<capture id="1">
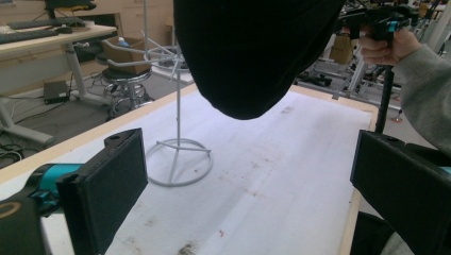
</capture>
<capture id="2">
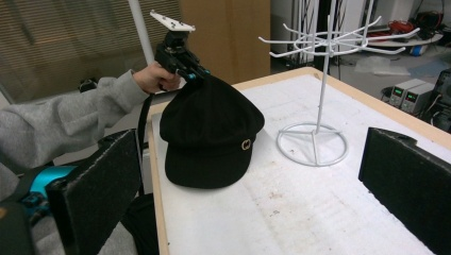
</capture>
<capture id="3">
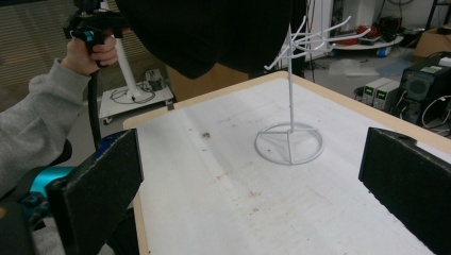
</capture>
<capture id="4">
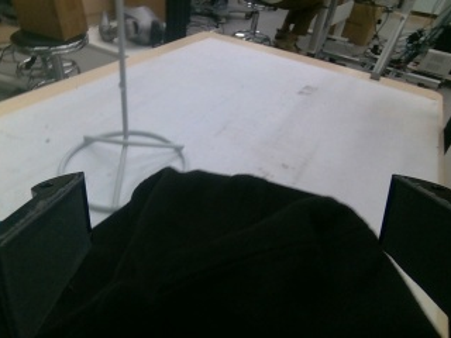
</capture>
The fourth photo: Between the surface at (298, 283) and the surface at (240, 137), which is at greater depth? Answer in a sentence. I think the surface at (240, 137).
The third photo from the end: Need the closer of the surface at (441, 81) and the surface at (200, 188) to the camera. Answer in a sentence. The surface at (200, 188) sits closer.
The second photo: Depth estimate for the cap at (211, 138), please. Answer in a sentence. It's about 0.40 m away.
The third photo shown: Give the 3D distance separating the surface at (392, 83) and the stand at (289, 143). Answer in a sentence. It's about 1.77 m.
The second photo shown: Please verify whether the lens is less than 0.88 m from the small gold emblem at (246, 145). Yes
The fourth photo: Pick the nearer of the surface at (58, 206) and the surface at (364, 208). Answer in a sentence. The surface at (58, 206) sits closer.
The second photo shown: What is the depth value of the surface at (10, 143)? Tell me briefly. Approximately 0.42 m.
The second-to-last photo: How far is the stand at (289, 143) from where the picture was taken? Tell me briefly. 0.45 m, roughly.
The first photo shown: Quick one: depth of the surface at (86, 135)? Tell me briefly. Close to 0.52 m.
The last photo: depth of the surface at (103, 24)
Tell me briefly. 2.39 m.
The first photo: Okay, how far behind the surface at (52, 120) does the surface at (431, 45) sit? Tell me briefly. Looks like 0.89 m.
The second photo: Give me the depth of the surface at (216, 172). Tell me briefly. Maybe 0.41 m.
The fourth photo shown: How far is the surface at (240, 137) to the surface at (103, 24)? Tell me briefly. Around 2.48 m.
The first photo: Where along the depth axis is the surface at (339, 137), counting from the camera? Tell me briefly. Somewhere near 0.56 m.
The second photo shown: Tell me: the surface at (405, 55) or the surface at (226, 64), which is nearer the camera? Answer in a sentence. That would be the surface at (226, 64).
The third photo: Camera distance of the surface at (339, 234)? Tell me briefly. Approximately 0.30 m.
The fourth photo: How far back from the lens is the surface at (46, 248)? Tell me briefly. About 0.06 m.
